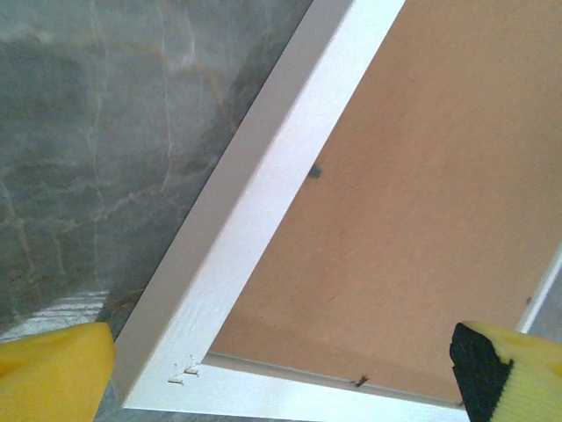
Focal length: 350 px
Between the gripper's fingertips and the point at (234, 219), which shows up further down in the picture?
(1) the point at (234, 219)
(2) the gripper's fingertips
(2) the gripper's fingertips
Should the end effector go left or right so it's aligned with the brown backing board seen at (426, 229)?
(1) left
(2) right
(2) right
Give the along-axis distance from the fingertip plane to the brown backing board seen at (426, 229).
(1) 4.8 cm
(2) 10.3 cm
(2) 10.3 cm
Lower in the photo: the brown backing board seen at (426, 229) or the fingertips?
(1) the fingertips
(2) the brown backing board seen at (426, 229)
(1) the fingertips
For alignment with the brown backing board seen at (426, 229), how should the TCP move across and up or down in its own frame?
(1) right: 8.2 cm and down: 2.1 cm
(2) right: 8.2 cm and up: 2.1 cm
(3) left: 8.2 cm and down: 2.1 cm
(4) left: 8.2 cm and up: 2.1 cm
(1) right: 8.2 cm and down: 2.1 cm
